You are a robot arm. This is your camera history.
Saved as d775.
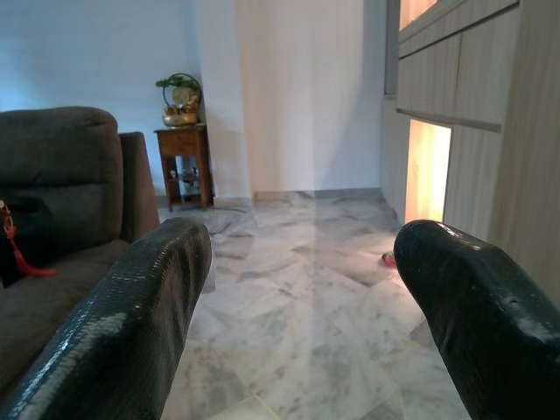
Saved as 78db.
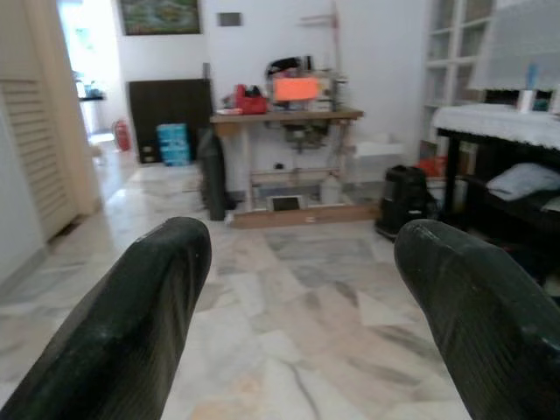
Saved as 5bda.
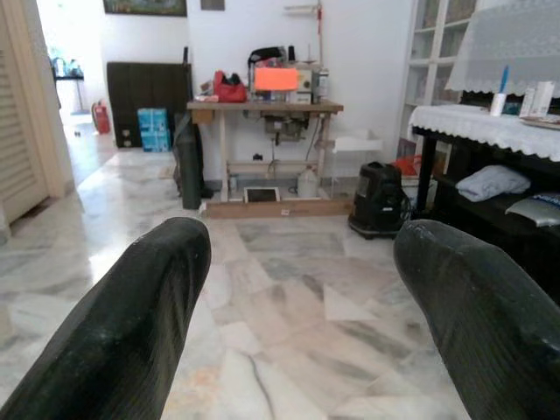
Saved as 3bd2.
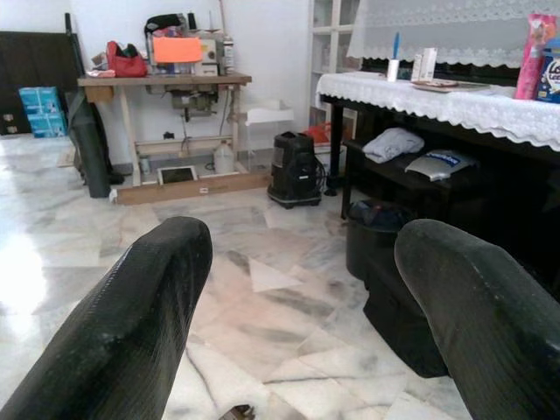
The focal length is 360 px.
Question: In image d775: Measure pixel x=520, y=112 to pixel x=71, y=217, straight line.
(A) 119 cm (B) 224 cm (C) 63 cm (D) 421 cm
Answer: (A) 119 cm

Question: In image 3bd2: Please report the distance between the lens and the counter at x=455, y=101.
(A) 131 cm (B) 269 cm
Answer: (A) 131 cm

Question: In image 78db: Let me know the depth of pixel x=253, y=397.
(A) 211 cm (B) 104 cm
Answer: (B) 104 cm

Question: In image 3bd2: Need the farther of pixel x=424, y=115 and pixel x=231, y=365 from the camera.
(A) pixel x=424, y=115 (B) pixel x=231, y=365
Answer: (A) pixel x=424, y=115

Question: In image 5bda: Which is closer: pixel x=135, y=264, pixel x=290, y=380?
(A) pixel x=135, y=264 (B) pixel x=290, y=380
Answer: (A) pixel x=135, y=264

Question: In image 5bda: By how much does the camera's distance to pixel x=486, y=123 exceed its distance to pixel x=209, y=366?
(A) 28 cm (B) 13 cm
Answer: (A) 28 cm

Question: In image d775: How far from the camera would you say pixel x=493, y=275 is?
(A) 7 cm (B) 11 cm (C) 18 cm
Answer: (A) 7 cm

